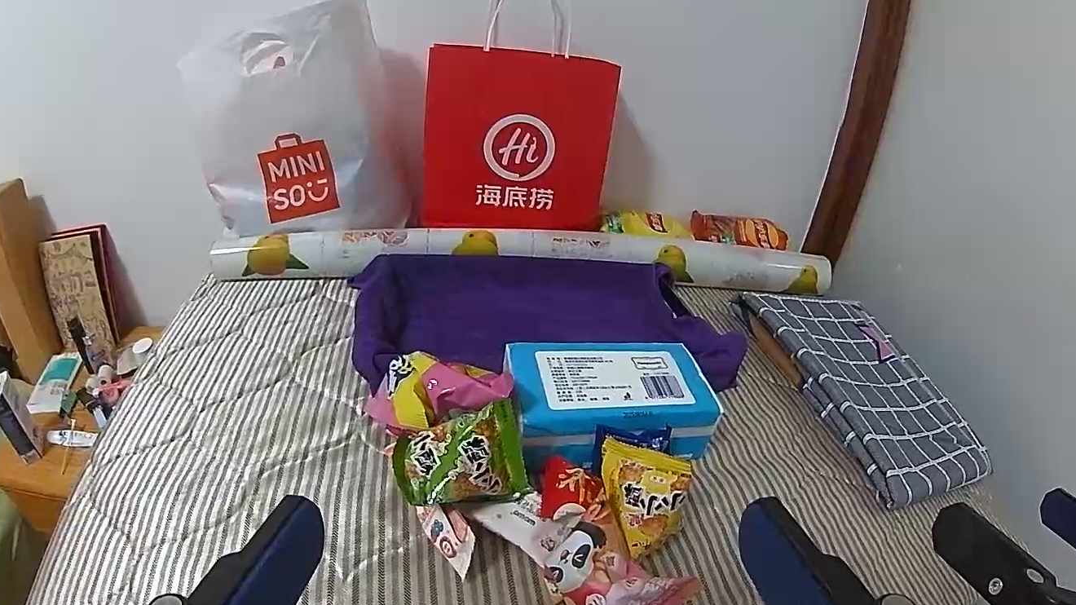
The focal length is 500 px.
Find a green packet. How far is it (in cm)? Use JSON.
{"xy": [469, 455], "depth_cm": 27.8}
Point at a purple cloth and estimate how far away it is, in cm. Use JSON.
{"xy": [456, 308], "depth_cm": 53.0}
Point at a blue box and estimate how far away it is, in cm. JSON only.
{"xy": [570, 389], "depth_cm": 35.6}
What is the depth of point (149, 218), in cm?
60.9
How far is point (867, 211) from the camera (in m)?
0.70
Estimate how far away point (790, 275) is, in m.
0.66
